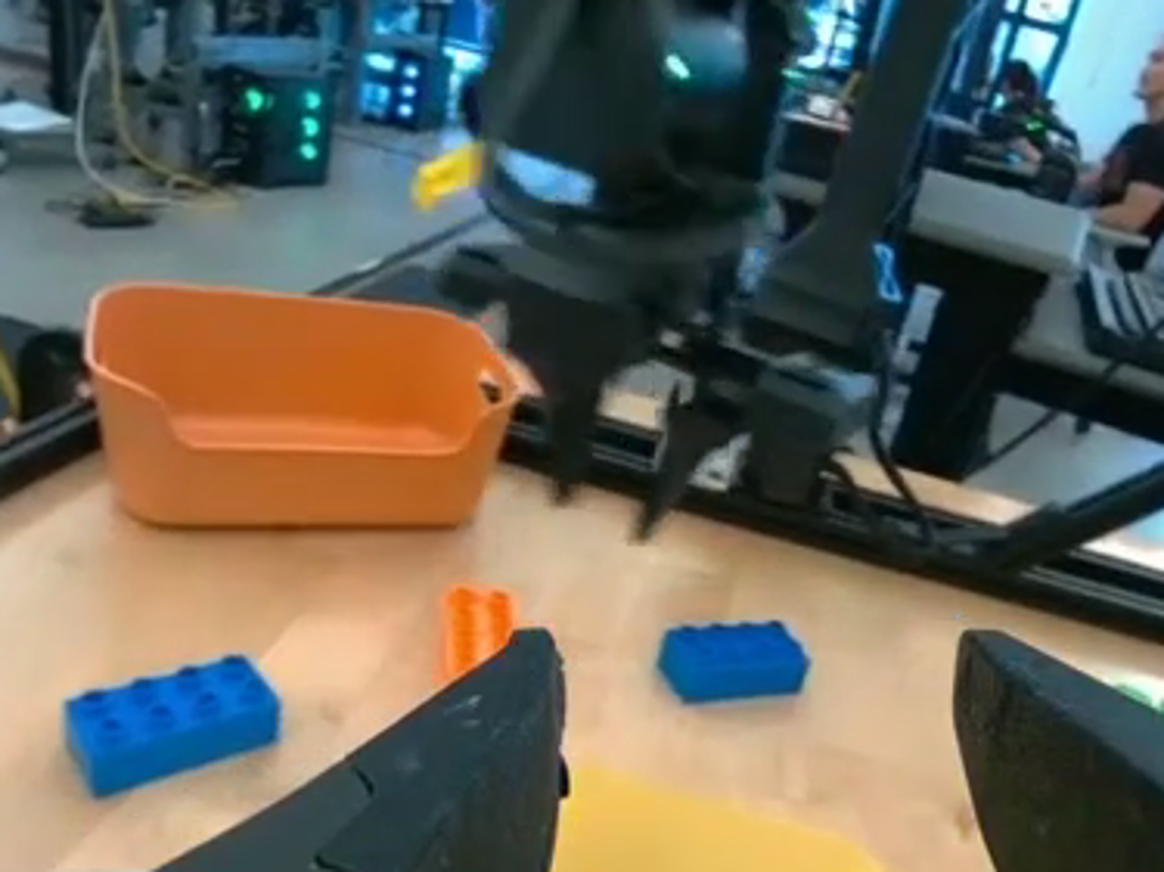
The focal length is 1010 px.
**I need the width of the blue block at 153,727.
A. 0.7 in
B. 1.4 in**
B

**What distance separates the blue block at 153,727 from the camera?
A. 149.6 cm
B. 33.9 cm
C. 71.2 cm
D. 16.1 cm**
B

